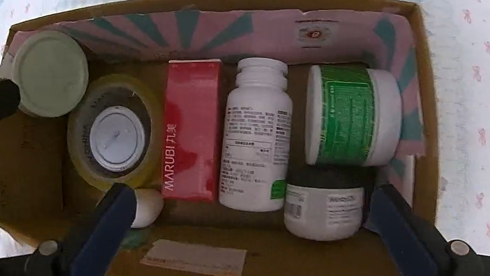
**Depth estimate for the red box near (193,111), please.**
18.5 cm.

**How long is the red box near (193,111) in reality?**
9.4 cm.

